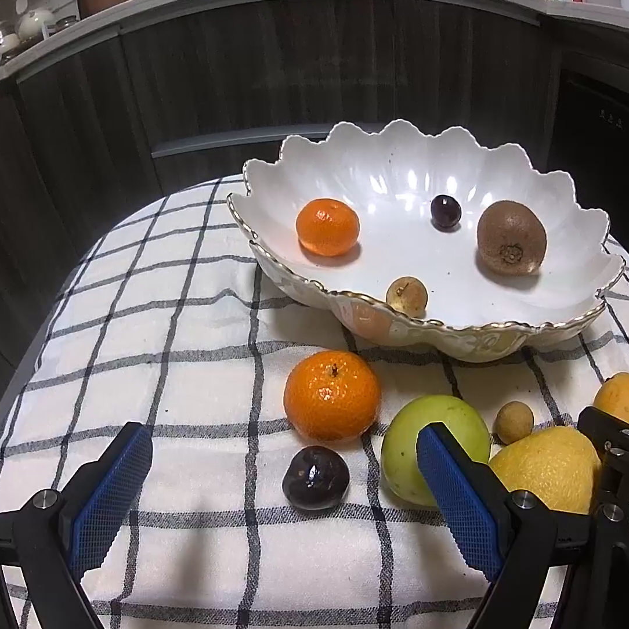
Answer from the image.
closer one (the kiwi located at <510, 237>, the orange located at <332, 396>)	the orange
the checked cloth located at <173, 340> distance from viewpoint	23.5 centimeters
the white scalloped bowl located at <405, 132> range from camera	31.6 centimeters
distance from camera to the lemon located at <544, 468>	10.0 centimeters
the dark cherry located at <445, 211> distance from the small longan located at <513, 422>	18.9 centimeters
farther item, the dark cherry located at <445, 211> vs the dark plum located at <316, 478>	the dark cherry
